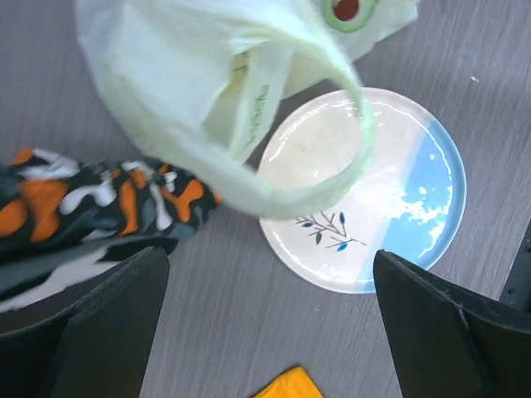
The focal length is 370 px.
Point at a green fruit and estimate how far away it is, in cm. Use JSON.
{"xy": [348, 6], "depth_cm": 28.4}
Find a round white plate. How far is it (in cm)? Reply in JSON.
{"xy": [404, 208], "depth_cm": 37.0}
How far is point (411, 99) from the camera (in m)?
0.364
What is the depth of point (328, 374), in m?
0.407
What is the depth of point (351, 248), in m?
0.382
